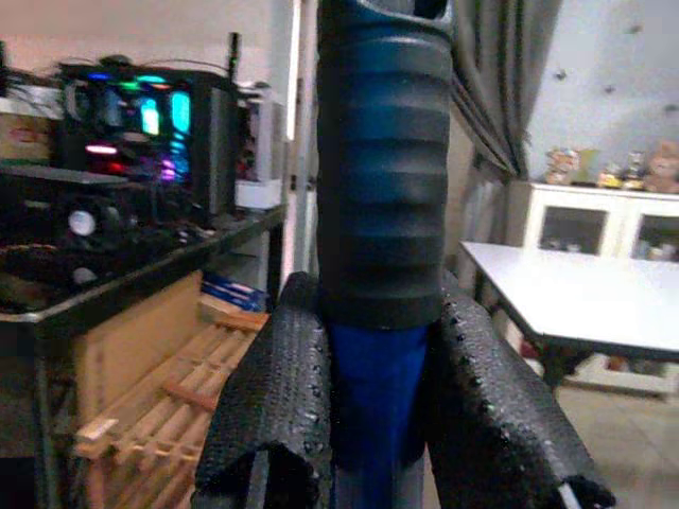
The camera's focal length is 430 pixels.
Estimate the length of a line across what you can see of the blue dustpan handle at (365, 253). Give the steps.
Actual size ≈ 2.1 cm
Endpoints: (318, 253), (444, 255)
Size in pixels = sqrt((444 - 318)^2 + (255 - 253)^2) = 126 px
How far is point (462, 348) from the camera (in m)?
0.067
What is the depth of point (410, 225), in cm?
6.6
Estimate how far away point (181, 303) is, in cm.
106.2
